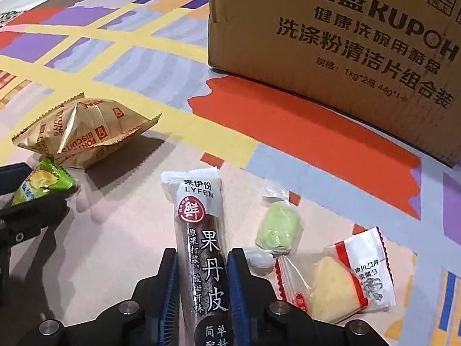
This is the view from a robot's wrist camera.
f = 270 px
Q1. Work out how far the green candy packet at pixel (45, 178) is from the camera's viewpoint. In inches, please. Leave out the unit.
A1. 5.6

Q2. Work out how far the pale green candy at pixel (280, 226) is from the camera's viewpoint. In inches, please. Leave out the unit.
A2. 5.1

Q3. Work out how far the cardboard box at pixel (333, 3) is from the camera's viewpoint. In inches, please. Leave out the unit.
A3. 4.8

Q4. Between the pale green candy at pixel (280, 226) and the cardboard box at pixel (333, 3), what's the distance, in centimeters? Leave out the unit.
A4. 13.6

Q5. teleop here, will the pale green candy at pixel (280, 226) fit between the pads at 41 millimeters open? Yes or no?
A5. yes

